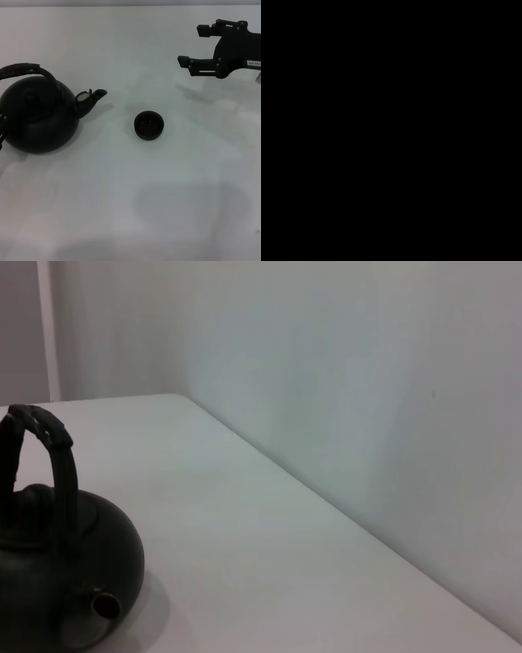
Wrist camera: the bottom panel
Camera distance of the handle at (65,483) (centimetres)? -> 30.7 cm or so.
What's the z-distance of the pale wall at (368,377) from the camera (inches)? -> It's 18.4 in away.
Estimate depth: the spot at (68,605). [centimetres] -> About 30.1 cm.
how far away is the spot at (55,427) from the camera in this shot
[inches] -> About 11.9 in.
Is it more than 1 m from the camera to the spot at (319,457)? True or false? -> False
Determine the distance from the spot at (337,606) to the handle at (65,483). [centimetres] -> Looks like 22.5 cm.
